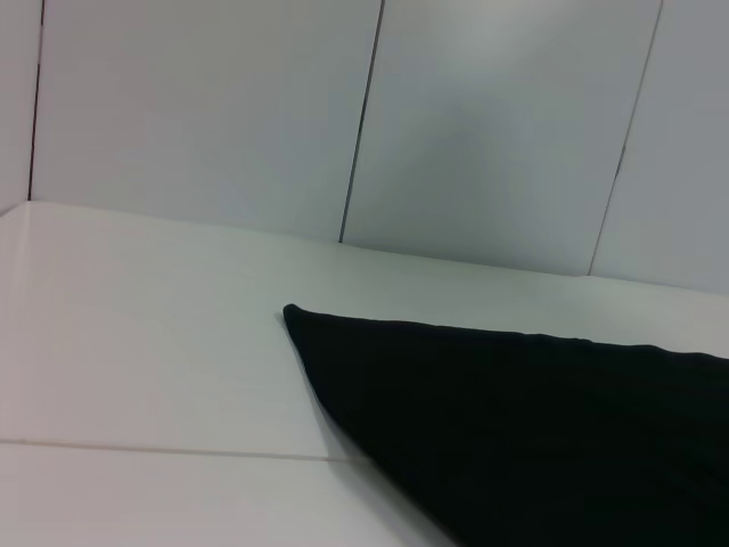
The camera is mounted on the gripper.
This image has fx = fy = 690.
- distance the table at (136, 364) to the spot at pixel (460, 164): 61cm
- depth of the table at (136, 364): 46cm
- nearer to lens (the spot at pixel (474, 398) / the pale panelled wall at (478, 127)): the spot at pixel (474, 398)
